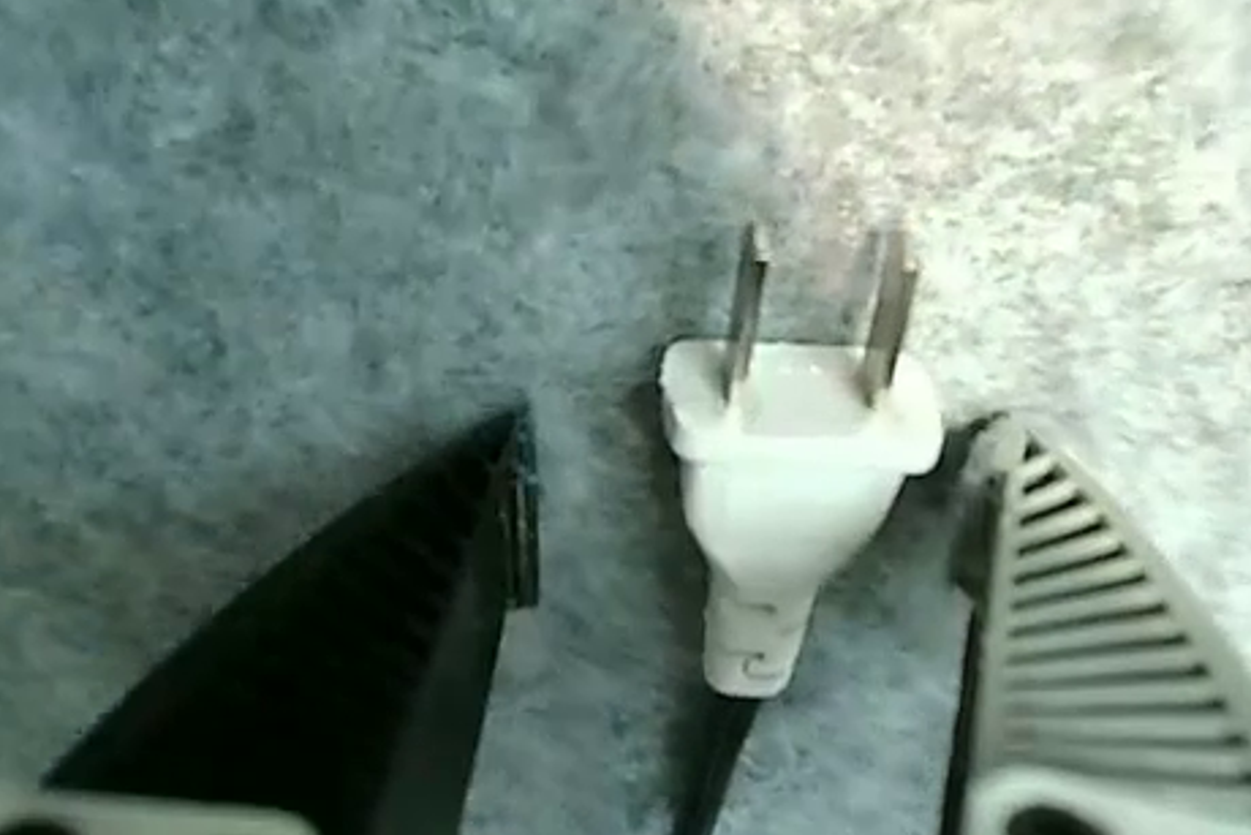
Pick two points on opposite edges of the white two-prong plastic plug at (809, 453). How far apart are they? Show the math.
True size ≈ 2.3 cm
Opposite edges: (679, 474), (945, 432)
Size in the image = √((945 - 679)² + (474 - 432)²) = 269 px
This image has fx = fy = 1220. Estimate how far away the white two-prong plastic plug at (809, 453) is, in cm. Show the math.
Distance = focal length × true size / size in the image = 1220 × 2.3 / 269 = 10.4 cm
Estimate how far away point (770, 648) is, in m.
0.12
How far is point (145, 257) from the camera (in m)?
0.11
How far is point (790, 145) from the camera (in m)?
0.10
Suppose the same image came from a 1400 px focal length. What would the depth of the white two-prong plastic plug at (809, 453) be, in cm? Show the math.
Distance = focal length × true size / size in the image = 1400 × 2.3 / 269 = 12.0 cm
